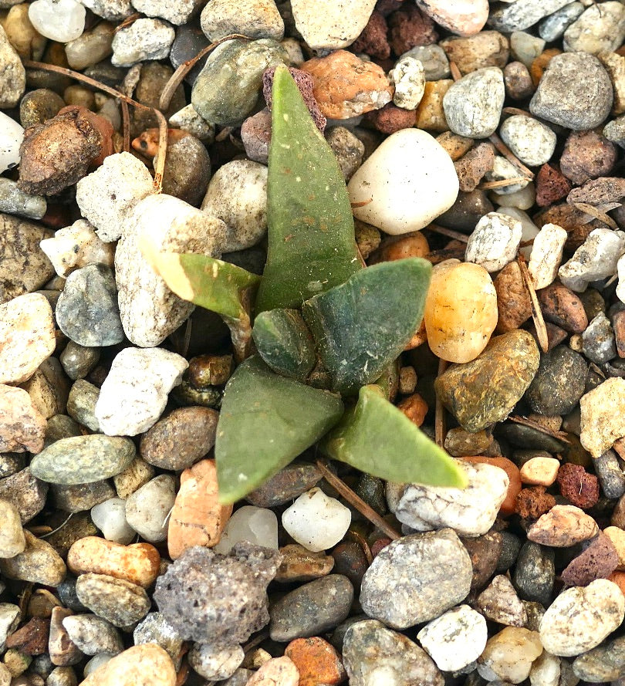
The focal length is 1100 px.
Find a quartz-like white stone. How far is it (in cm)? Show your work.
Position in the image: (456, 502)
Edges: (396, 517), (507, 489)
Size in pixels = sqrt((507 - 396)**2 + (517 - 489)**2) = 114 px
True size ~ 1.4 cm
Depth = focal length * true size / size in pixels = 1100 * 1.4 / 114 = 13.5 cm
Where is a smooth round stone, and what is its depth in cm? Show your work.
Position in the image: (404, 183)
Edges: (356, 218), (446, 152)
Size in pixels = sqrt((446 - 356)**2 + (218 - 152)**2) = 112 px
True size ~ 1.5 cm
Depth = focal length * true size / size in pixels = 1100 * 1.5 / 112 = 14.7 cm
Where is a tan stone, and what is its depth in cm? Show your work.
Position in the image: (197, 510)
Edges: (179, 556), (208, 460)
Size in pixels = sqrt((208 - 179)**2 + (556 - 460)**2) = 100 px
True size ~ 1.2 cm
Depth = focal length * true size / size in pixels = 1100 * 1.2 / 100 = 13.2 cm
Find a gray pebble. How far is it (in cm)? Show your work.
Position in the image: (90, 307)
Edges: (86, 266), (94, 346)
Size in pixels = sqrt((94 - 86)**2 + (346 - 266)**2) = 80 px
True size ~ 1.0 cm
Depth = focal length * true size / size in pixels = 1100 * 1.0 / 80 = 13.8 cm
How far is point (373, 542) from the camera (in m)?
0.137
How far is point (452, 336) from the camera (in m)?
0.139
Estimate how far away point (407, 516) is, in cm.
13.4
